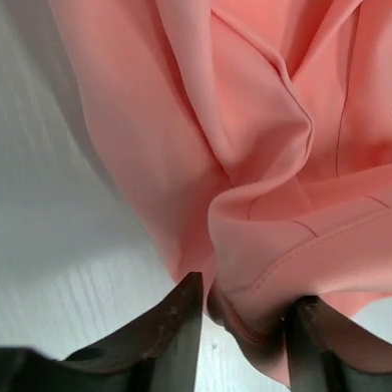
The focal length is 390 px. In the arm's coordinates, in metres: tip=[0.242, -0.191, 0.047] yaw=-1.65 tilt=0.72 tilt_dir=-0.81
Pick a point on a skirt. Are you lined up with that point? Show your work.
Skirt: pixel (343, 142)
Spot straight below the gripper: (241, 276)
Gap right in the image ≈ 0.072 m
Gap up in the image ≈ 0.041 m
Image right, in the arm's axes = (cos(yaw), sin(yaw)) = (cos(-1.65), sin(-1.65)) = (-0.079, -0.997)
Image up, in the arm's axes = (-sin(yaw), cos(yaw)) = (0.997, -0.079)
Move = gap right × image right + gap up × image up = 0.072 × (-0.079, -0.997) + 0.041 × (0.997, -0.079) = (0.035, -0.075) m
Goal = tip + move = (0.242, -0.191) + (0.035, -0.075) = (0.277, -0.266) m
Distance to move = √(0.035² + (-0.075)²) = 0.083 m
Lined up (within 0.02 m)? 0.083 ≥ 0.02, so no
